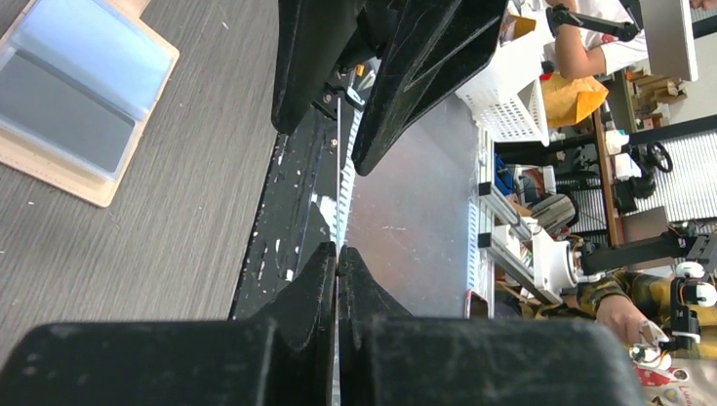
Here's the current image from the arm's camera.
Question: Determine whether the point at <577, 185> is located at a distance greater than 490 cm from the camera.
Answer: No.

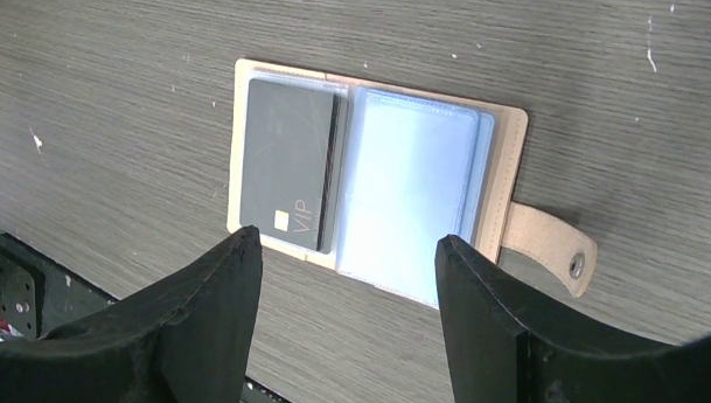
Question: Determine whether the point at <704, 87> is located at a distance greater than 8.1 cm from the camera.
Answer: Yes.

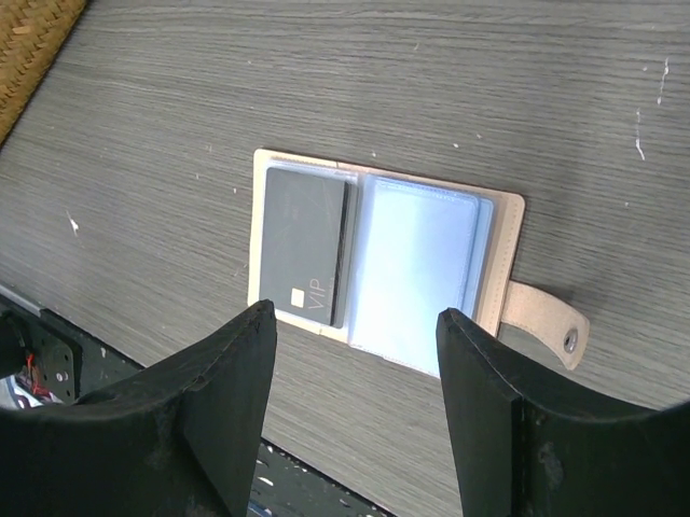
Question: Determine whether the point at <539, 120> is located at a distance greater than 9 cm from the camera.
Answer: Yes.

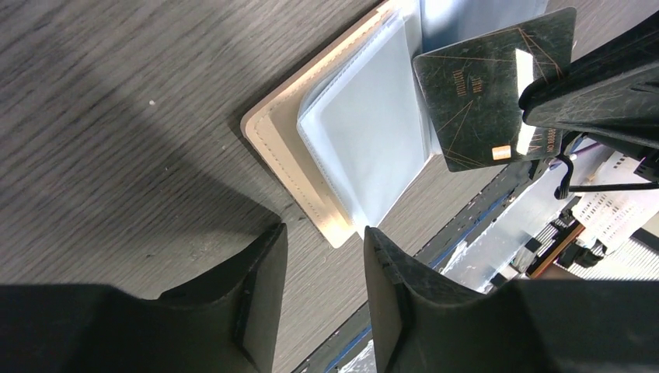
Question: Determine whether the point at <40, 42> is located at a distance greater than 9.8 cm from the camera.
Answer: No.

